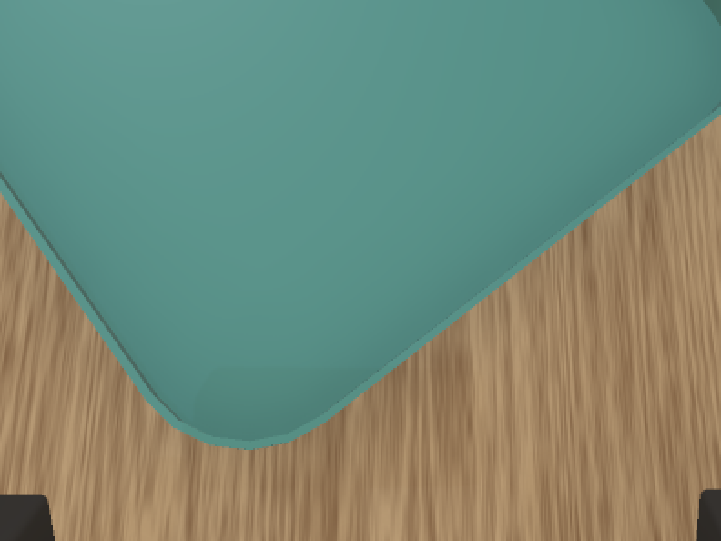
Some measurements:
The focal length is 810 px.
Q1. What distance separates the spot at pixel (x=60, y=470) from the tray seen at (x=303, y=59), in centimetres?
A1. 13.4 cm

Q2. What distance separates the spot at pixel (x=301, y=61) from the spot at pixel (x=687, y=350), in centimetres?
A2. 15.1 cm

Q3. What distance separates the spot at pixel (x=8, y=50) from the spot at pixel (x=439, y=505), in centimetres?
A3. 17.9 cm

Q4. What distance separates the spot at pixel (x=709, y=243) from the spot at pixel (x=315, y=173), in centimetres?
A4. 13.0 cm

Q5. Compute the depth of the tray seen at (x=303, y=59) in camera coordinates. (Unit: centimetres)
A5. 25.0 cm

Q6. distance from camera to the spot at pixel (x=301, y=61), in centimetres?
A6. 25.0 cm

